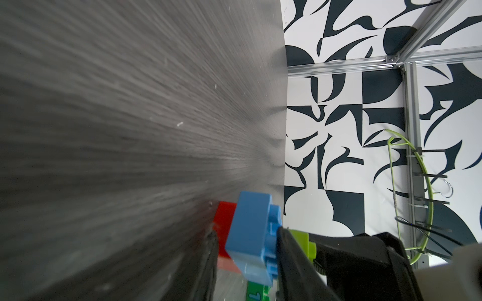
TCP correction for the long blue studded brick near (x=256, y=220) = 6 mm right, 17 mm up.
